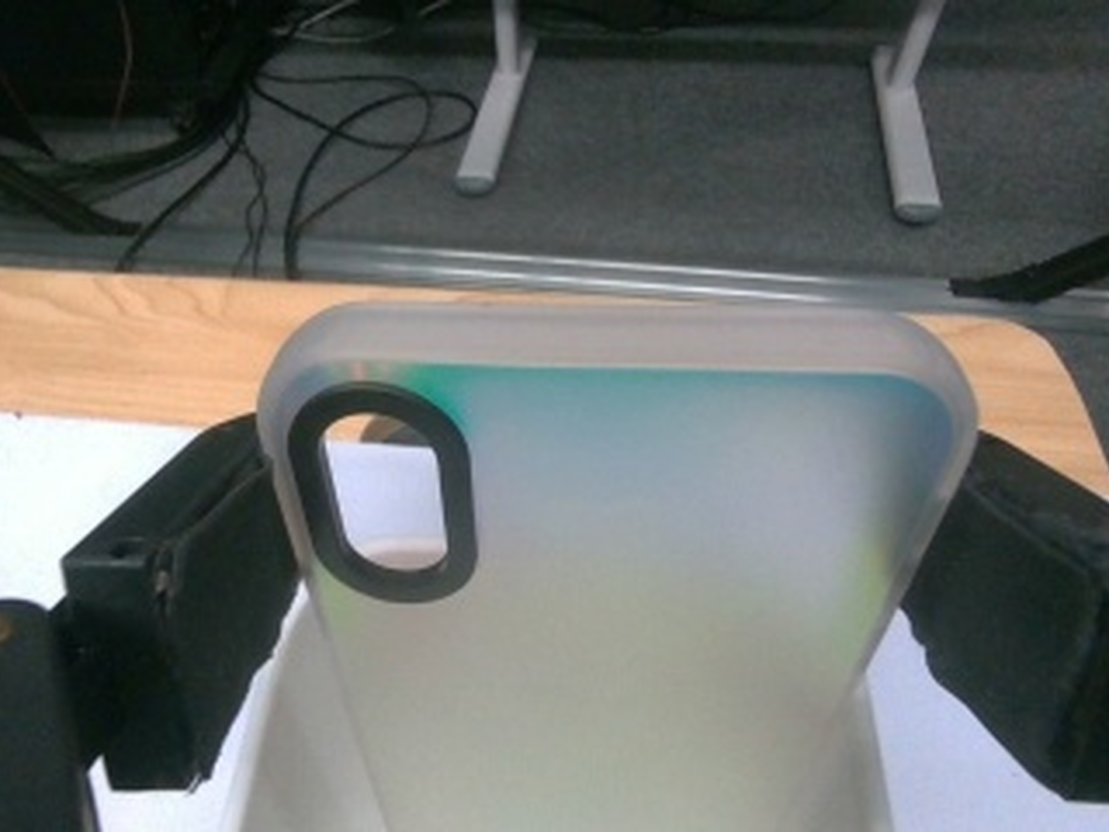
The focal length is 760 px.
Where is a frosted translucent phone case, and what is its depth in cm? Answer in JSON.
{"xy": [715, 452], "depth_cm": 7.5}
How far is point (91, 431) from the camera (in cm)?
28.1
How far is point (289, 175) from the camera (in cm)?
142.6
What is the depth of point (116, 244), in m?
1.338
